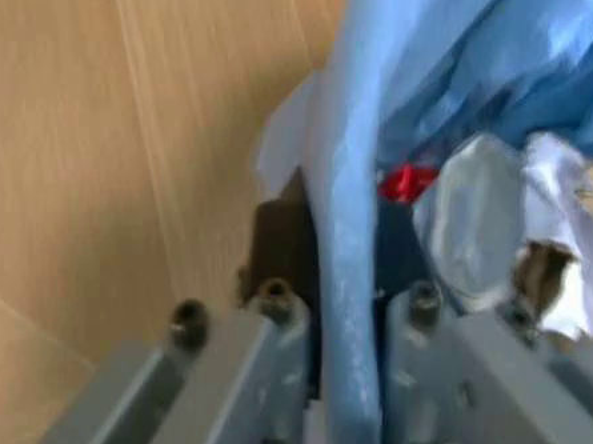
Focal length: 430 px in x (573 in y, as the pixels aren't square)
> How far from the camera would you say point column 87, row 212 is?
Approximately 12.9 inches
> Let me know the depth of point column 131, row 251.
Approximately 12.9 inches
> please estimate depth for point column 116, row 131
Approximately 13.3 inches
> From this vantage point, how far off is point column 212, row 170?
Approximately 13.5 inches
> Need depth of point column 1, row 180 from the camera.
Approximately 12.7 inches
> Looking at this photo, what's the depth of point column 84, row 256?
Approximately 12.7 inches
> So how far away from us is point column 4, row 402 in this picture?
Approximately 11.8 inches
